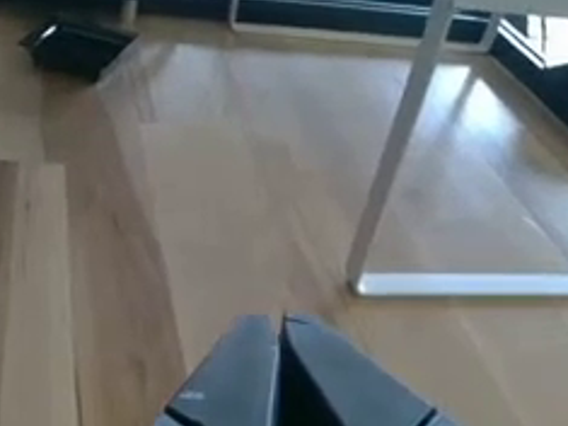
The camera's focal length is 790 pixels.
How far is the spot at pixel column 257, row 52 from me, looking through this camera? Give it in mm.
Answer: 588 mm.
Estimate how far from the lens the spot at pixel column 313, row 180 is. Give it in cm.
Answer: 45.2 cm.
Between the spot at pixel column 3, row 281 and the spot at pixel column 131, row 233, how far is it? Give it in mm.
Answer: 69 mm.
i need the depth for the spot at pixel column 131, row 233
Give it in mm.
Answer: 375 mm.
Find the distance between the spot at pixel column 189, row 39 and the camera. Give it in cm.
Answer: 57.9 cm.
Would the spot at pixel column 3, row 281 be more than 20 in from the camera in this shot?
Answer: No.
